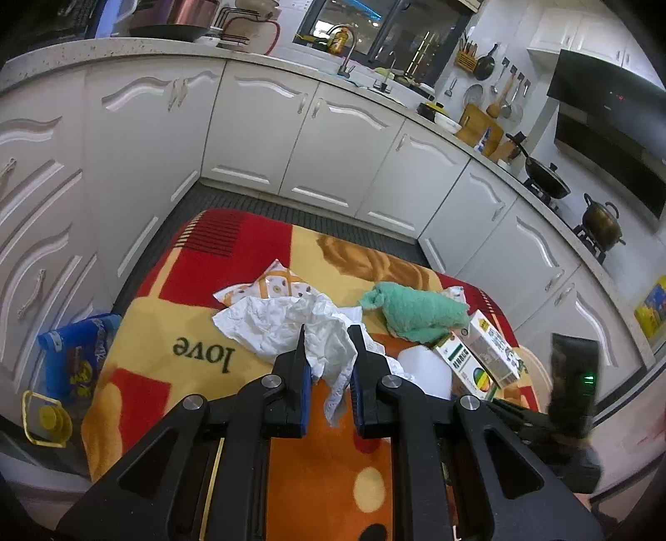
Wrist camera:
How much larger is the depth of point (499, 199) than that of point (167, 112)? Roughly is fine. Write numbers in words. forty-three centimetres
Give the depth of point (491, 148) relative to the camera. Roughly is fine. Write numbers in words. one hundred thirty-five centimetres
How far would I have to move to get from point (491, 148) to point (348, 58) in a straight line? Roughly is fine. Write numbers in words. one hundred eleven centimetres
